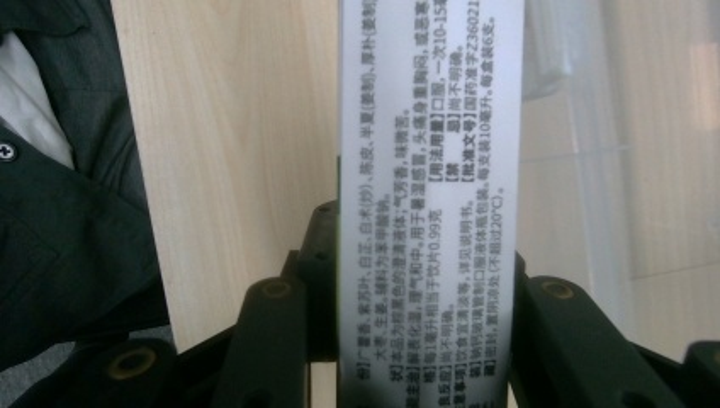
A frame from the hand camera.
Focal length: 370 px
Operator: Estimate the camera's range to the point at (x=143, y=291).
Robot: 32.7 cm
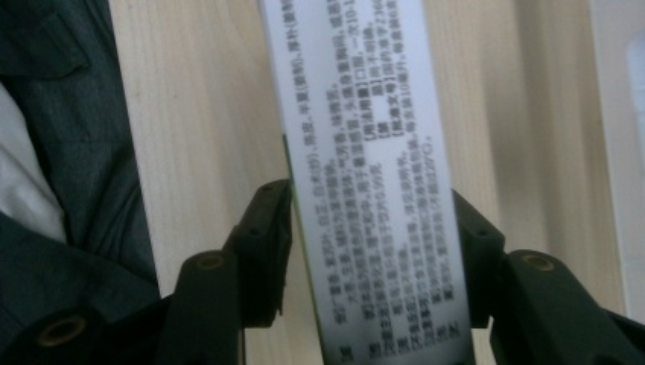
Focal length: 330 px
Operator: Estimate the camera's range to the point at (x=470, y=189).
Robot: 15.6 cm
